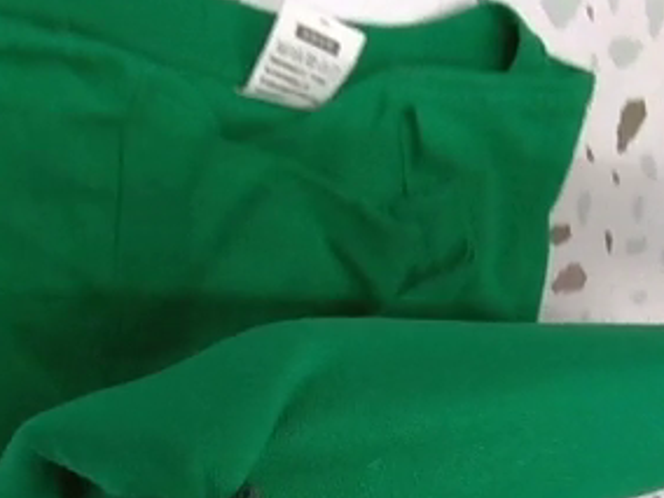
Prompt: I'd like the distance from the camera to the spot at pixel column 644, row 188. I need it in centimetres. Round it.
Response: 41

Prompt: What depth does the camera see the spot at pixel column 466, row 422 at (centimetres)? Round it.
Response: 18

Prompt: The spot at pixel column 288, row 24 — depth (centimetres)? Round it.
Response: 29

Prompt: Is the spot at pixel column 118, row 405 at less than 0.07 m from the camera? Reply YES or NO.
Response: NO

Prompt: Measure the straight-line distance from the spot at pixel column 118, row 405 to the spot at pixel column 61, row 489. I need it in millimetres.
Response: 25

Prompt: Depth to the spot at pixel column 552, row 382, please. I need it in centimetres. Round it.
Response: 19

